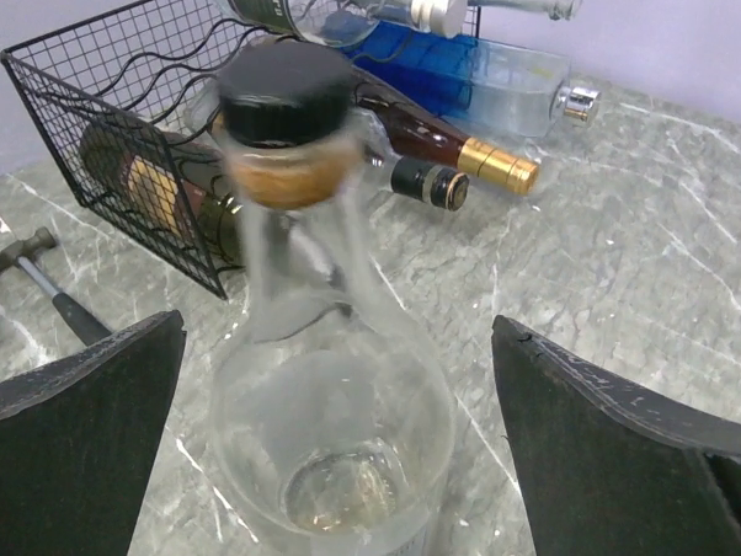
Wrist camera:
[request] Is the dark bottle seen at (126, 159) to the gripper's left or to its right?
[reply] left
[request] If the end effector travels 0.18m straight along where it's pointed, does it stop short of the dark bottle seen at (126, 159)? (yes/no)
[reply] yes
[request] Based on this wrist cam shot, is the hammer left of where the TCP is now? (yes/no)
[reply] yes
